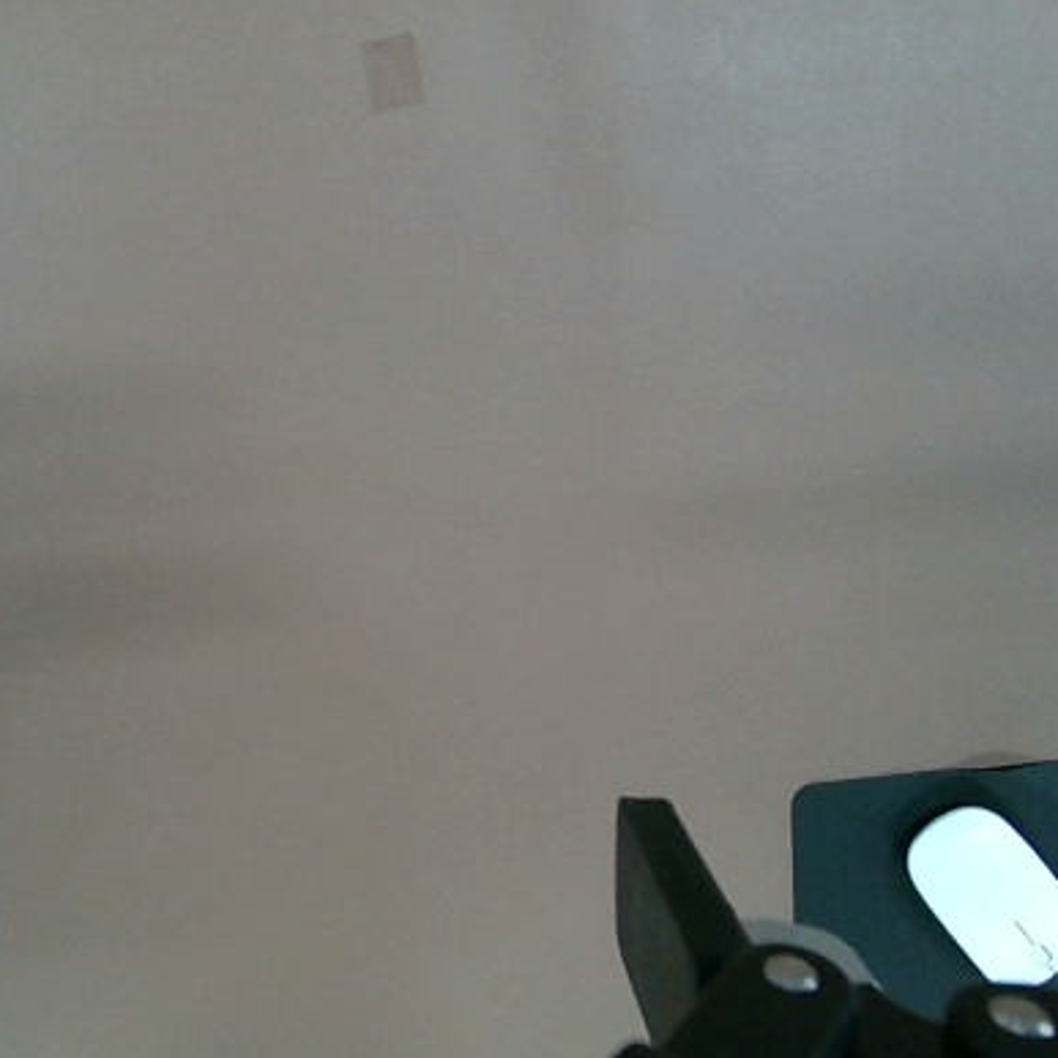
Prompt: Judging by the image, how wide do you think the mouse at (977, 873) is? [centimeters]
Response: 5.8

